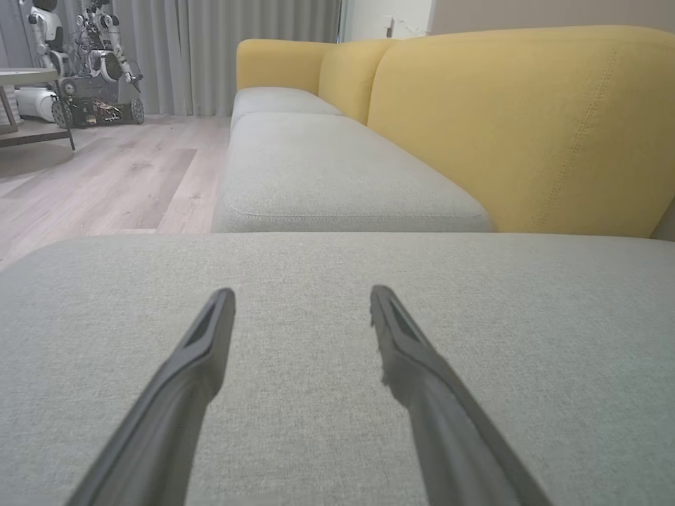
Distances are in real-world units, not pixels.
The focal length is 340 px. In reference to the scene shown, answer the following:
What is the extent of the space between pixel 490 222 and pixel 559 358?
500 mm

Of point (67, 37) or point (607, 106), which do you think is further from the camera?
point (67, 37)

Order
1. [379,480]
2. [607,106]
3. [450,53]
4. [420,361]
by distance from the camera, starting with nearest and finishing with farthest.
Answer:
[420,361] → [379,480] → [607,106] → [450,53]

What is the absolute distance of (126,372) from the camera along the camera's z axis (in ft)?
0.752

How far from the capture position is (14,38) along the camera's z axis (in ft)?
8.531

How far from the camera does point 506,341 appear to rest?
30.1cm

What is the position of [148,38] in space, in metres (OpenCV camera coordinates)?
(-1.708, -1.963, 2.967)

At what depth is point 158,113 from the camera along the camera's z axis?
3269 millimetres

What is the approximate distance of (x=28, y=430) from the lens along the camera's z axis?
0.602 ft

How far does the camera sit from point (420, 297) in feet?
1.125

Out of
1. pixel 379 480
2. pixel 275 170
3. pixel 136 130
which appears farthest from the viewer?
pixel 136 130

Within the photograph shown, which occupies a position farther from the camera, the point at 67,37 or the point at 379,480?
the point at 67,37

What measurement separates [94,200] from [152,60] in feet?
7.887

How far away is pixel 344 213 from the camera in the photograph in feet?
2.096

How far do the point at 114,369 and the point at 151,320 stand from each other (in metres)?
0.055

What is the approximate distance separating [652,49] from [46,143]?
2.848 m

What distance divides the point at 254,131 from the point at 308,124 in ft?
0.725

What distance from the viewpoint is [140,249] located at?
0.393 m

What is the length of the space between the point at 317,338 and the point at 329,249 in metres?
0.165

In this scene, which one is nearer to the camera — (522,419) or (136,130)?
(522,419)

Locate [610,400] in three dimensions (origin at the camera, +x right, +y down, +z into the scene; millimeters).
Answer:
(201, 108, 261)

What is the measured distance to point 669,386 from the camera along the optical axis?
279 mm

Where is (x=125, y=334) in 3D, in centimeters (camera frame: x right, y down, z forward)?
(-17.3, 6.6, 26.0)
